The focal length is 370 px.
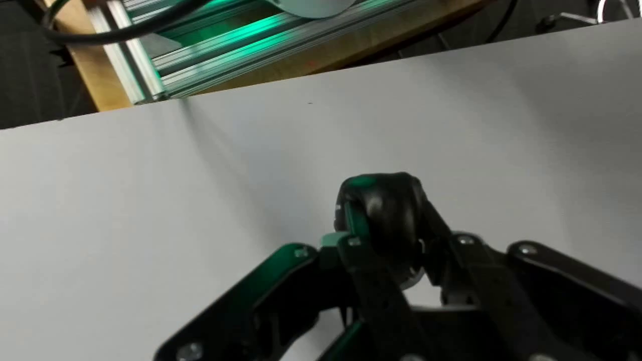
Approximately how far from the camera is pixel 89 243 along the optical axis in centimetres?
31.5

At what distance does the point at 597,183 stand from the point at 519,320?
44.0 cm

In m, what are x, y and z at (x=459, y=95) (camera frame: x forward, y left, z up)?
(0.414, -0.153, 0.098)

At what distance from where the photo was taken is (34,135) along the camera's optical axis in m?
0.323

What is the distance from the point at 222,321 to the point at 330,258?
45 mm

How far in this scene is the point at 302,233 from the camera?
350 mm

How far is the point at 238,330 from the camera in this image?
88 millimetres

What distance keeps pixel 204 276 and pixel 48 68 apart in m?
1.233

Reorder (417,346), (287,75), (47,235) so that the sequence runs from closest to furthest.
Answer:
(417,346), (47,235), (287,75)

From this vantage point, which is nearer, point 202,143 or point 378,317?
point 378,317

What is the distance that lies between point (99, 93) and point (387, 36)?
0.366 metres

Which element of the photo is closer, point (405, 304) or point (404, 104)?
point (405, 304)

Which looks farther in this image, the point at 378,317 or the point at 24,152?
the point at 24,152

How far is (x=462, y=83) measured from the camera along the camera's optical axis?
0.417 meters

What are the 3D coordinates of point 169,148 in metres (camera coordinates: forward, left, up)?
(0.342, 0.142, 0.031)

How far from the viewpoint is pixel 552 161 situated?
1.377 feet

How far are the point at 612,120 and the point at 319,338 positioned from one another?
1.411 ft

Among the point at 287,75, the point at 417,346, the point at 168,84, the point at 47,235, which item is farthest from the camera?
the point at 287,75

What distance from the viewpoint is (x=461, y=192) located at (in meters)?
0.390

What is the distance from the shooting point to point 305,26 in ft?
1.472

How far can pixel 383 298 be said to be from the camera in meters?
0.092

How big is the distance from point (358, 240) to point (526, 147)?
1.200 feet

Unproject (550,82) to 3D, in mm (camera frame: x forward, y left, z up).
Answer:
(440, -272, 119)
